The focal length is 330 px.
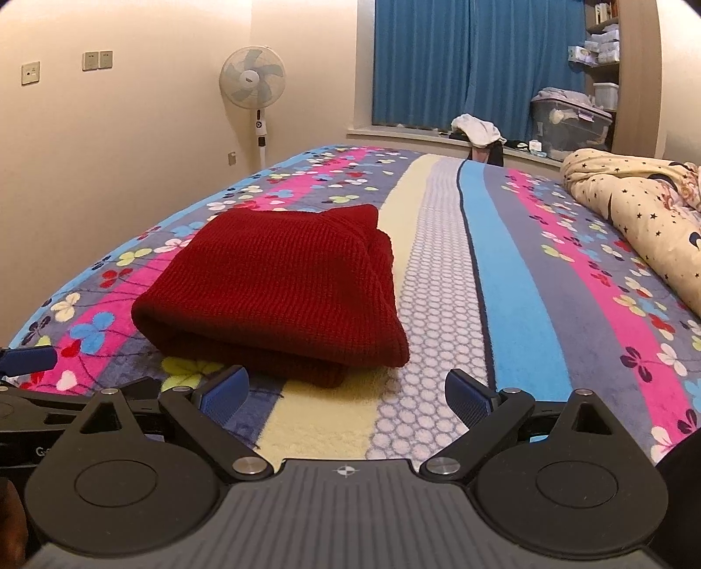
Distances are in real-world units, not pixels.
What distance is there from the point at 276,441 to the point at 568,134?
248.2cm

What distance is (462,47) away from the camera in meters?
2.010

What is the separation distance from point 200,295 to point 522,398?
11.07 inches

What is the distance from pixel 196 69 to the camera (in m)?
1.467

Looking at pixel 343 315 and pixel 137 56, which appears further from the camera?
pixel 137 56

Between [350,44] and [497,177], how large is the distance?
1419 millimetres

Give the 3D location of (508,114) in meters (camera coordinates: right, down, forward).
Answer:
(1.337, -1.484, 2.187)

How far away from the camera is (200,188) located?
184.5 cm

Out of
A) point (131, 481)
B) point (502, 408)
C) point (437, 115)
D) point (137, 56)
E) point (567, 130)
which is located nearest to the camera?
point (131, 481)

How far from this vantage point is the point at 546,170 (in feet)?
5.921

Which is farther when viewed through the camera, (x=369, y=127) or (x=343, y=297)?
(x=369, y=127)

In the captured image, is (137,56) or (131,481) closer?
(131,481)

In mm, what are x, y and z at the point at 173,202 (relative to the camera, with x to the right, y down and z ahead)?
(-994, -520, 1649)

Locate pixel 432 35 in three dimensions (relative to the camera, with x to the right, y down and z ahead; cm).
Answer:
(70.3, -212.7, 202.5)

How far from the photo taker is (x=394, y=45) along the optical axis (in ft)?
7.079

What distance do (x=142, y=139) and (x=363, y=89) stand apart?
163.9cm

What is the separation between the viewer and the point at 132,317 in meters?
0.275

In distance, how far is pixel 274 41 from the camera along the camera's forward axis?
1.787 m

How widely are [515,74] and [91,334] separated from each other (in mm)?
3014

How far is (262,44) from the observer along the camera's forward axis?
5.934 ft

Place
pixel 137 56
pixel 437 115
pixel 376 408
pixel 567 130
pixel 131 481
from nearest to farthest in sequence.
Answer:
pixel 131 481
pixel 376 408
pixel 137 56
pixel 567 130
pixel 437 115

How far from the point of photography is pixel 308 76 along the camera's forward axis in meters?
1.893

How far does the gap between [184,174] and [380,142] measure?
130.5 centimetres
